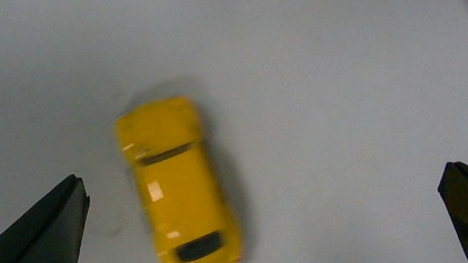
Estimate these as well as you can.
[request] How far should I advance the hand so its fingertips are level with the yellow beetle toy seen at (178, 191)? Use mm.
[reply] 104 mm
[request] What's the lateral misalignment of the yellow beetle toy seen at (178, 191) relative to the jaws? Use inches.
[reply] left: 1.0 in
